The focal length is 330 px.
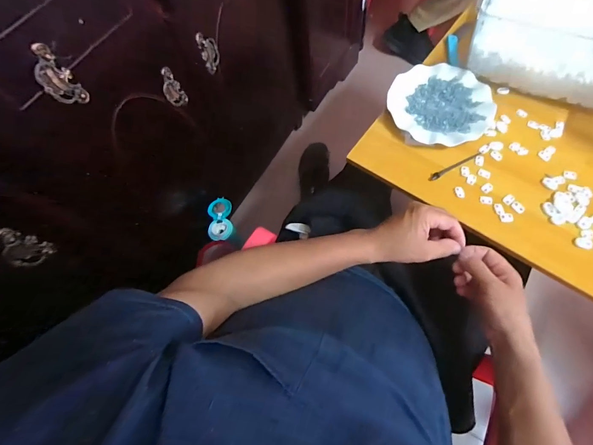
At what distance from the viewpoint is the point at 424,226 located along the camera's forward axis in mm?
416

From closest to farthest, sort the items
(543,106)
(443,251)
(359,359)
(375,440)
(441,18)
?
(375,440) → (359,359) → (443,251) → (543,106) → (441,18)

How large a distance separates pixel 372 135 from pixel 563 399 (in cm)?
87.6

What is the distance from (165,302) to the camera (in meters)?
0.327

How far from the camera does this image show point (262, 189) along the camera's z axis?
3.554 feet

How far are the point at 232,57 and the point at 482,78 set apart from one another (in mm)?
535

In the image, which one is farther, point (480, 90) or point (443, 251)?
point (480, 90)

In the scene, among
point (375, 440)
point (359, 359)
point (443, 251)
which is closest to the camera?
point (375, 440)

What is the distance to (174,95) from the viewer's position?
0.628m

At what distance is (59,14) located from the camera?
39.9 cm

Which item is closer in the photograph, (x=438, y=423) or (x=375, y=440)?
(x=375, y=440)

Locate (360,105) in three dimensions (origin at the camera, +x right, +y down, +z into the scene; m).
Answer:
(0.257, -0.463, 1.241)

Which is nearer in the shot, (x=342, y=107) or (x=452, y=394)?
(x=452, y=394)

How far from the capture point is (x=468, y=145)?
21.19 inches

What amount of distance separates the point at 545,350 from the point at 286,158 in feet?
3.116

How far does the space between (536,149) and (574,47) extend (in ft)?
0.891

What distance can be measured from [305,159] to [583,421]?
103.4 cm

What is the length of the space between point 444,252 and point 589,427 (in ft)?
2.627

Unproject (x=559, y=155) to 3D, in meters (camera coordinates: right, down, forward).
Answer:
(0.444, -0.113, 0.511)

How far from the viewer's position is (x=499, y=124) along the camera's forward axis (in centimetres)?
54.3

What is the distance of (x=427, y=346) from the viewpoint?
1.379 ft

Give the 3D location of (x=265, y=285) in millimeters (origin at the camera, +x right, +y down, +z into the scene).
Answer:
(-36, 77, 420)

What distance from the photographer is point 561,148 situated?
51.5 centimetres
